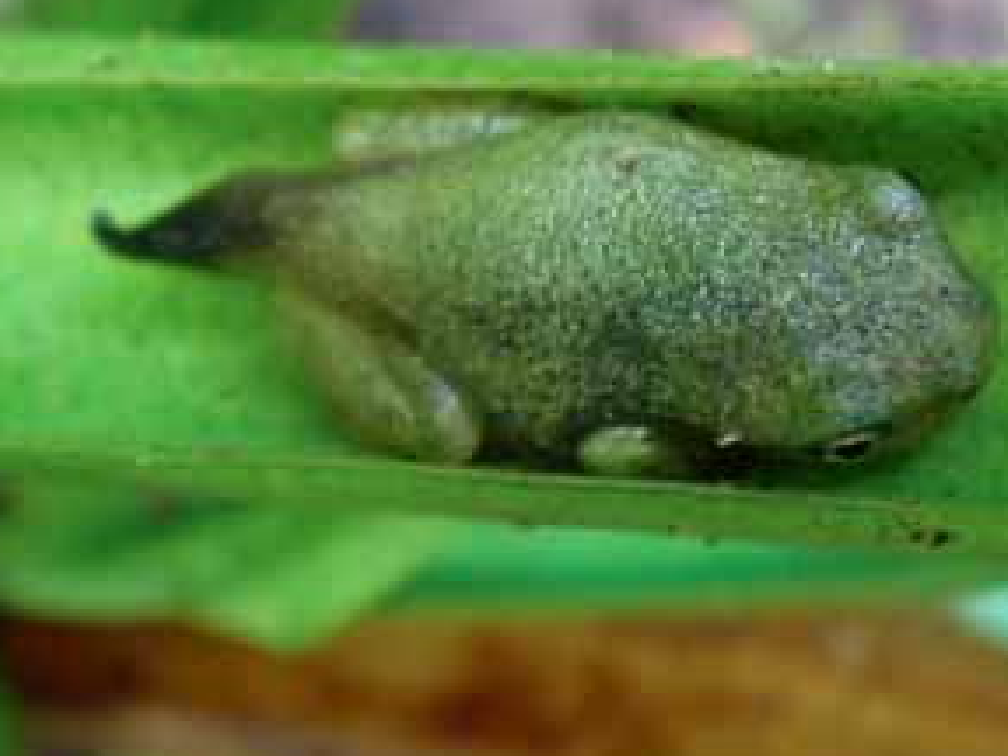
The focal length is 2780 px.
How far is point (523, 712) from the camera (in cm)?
8.9
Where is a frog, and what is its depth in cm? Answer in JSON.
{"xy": [596, 288], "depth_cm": 6.8}
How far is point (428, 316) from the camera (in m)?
0.070
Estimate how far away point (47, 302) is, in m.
0.068
